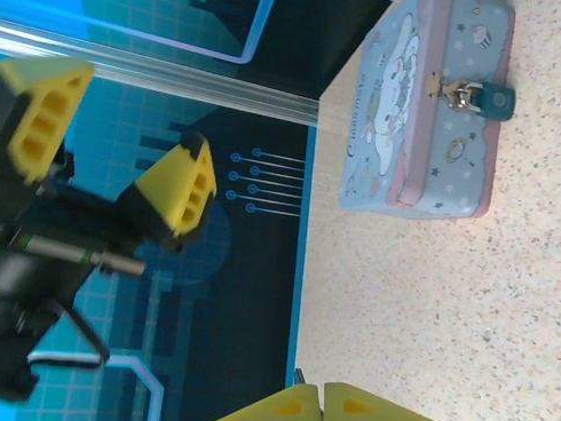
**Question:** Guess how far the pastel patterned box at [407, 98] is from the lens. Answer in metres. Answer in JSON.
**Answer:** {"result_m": 0.332}

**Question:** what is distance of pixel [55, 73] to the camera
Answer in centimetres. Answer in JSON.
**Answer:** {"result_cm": 21.8}

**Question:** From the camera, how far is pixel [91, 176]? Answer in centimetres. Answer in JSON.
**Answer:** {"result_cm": 79.1}

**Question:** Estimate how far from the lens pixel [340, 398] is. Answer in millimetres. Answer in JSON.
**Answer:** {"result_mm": 80}

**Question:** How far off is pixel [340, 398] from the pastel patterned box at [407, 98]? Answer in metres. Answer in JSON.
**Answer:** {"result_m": 0.291}

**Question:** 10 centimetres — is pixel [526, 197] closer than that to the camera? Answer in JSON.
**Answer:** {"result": false}

